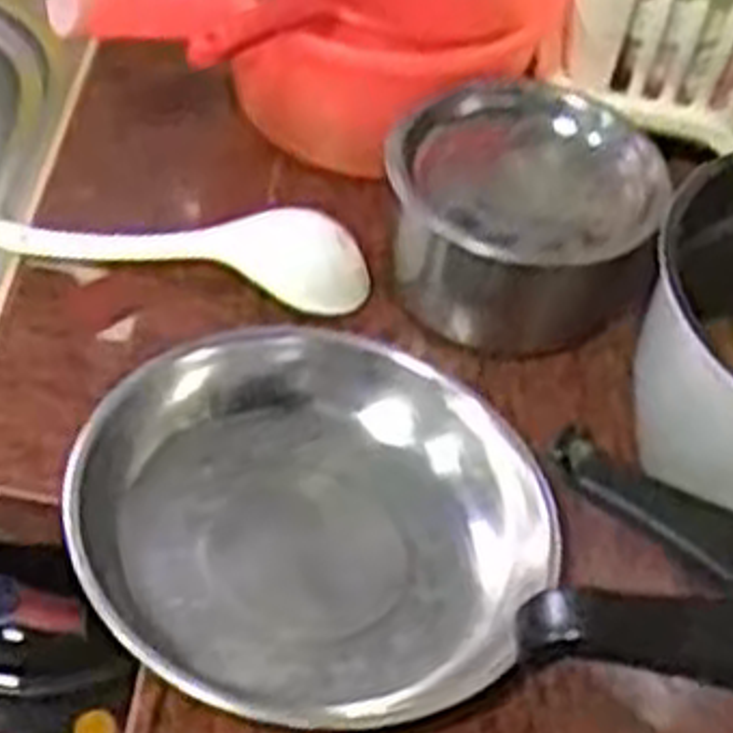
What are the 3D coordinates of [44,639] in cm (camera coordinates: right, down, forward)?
(-28.1, 23.8, 134.5)

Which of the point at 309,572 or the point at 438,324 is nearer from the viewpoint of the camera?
the point at 309,572

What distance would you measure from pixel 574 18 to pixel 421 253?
7.62 inches

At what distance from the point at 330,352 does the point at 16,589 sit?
1.957ft

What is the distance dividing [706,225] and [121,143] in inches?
15.07

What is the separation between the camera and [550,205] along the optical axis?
0.90m

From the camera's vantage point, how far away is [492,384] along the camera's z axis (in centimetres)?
91.1

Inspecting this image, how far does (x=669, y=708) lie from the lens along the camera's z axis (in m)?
0.75

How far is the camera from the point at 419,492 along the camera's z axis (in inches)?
30.43

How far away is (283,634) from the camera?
0.74 m

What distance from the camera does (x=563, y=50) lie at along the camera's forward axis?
1.00 meters

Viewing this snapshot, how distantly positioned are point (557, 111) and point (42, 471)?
35.8cm

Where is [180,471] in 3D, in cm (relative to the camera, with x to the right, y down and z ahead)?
(-9.4, 5.3, 78.0)

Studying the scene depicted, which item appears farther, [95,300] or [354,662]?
[95,300]

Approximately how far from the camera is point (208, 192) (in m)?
1.03

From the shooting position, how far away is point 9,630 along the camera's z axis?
1325 mm

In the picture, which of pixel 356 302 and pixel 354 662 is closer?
pixel 354 662

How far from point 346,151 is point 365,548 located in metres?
0.30

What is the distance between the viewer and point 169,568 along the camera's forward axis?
29.77 inches

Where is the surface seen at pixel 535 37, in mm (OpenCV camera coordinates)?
(103, -202, 971)

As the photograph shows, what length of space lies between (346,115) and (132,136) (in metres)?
0.15
